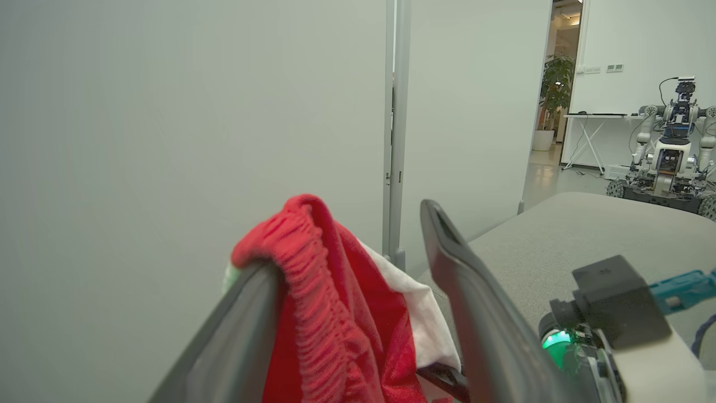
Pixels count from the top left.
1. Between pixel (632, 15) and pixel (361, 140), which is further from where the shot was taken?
pixel (632, 15)
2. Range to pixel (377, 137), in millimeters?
730 mm
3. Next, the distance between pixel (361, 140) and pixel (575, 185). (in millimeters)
3139 mm
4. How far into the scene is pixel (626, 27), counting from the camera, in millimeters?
2730 mm
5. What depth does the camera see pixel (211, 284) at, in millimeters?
533 mm
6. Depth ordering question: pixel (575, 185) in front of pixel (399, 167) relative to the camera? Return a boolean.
false
